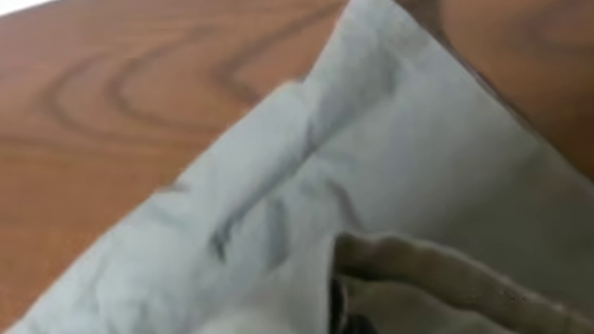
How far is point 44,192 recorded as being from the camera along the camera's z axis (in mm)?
486

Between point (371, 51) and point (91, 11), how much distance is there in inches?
11.41

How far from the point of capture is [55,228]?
0.468 m

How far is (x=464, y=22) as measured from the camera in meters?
0.315

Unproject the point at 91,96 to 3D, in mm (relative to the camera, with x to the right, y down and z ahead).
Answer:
(-166, -57, 481)

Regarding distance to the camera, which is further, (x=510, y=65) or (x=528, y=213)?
(x=510, y=65)

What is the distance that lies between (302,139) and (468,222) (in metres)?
0.108

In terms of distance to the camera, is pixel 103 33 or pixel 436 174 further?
pixel 103 33

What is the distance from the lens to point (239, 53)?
402 millimetres

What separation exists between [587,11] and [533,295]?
0.142 meters

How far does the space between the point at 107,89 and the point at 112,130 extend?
0.125 feet

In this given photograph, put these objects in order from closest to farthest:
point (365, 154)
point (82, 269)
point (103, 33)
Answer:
point (365, 154)
point (82, 269)
point (103, 33)

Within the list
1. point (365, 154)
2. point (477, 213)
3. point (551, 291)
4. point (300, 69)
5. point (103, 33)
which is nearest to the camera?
point (551, 291)

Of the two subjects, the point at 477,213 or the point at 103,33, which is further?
the point at 103,33

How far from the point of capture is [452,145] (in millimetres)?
301

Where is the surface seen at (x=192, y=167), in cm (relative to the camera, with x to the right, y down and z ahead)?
(-6.5, 0.0, 37.4)

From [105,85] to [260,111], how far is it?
17.7 centimetres

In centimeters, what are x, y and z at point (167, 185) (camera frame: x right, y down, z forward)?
(-8.3, 1.1, 38.0)

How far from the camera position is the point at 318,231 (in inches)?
12.95

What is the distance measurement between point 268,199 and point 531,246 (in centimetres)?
15.0

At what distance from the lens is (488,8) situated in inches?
12.17

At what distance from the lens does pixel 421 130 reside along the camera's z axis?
31.2cm

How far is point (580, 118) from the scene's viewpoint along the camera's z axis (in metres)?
0.271
